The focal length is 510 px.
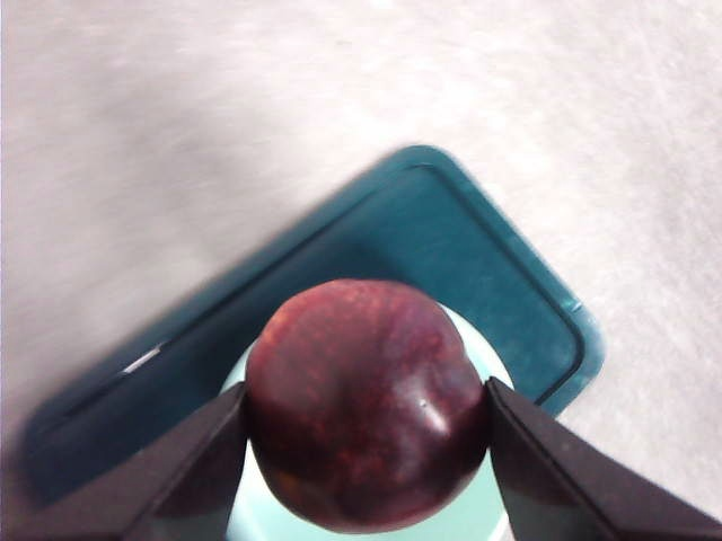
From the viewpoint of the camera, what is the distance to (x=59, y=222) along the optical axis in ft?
0.851

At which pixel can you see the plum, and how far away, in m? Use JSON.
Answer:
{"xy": [366, 402], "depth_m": 0.102}

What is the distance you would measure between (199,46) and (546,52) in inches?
8.34

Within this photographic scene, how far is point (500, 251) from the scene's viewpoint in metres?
0.287

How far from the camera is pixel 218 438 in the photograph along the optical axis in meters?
0.101

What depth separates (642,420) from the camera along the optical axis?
28.1 cm

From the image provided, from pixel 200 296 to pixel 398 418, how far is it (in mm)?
181

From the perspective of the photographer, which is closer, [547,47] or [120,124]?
[120,124]

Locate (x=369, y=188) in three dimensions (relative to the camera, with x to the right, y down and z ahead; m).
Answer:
(0.000, -0.046, 0.284)

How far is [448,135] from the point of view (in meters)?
0.303

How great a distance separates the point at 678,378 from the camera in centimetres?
29.0

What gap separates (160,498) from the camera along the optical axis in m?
0.080

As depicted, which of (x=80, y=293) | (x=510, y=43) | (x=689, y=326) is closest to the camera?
(x=80, y=293)

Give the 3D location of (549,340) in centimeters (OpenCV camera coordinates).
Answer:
(9.8, 3.8, 27.9)

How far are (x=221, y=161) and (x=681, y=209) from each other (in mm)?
275

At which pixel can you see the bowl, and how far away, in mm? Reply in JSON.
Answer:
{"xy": [477, 521], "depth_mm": 210}

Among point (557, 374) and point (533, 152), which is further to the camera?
point (533, 152)

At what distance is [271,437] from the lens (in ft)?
0.356
